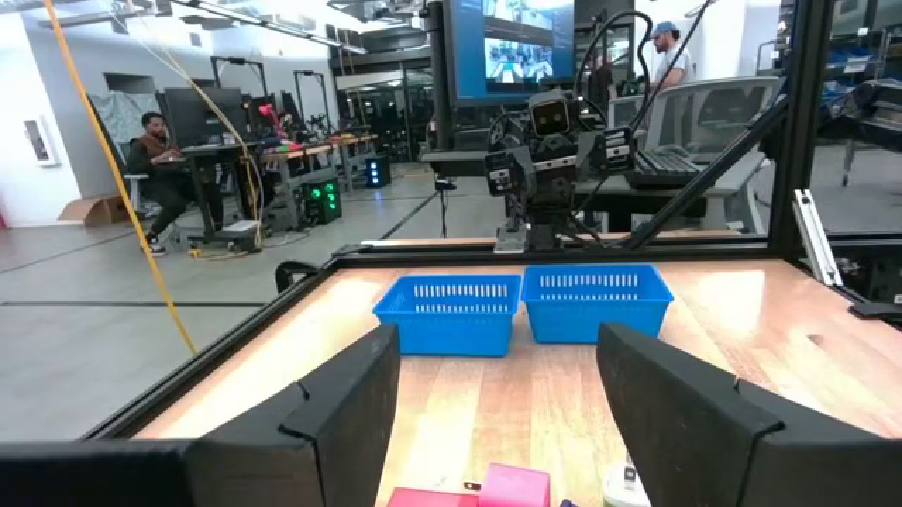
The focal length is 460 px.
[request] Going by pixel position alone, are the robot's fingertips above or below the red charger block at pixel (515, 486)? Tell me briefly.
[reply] In the image, the robot's fingertips are above the red charger block at pixel (515, 486).
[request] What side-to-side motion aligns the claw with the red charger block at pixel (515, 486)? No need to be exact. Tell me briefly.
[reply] 27 millimetres to the right, more or less.
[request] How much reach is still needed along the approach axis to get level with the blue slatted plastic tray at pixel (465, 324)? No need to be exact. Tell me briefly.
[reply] 316 millimetres forward.
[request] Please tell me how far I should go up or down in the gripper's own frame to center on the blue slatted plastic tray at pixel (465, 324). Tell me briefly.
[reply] It's 166 millimetres down.
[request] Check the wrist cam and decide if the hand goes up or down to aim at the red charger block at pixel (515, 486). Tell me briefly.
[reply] Should be down.
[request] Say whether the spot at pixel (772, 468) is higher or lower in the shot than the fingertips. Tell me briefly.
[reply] The spot at pixel (772, 468) is lower in the shot.
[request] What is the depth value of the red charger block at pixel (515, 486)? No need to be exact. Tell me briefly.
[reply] About 282 millimetres.
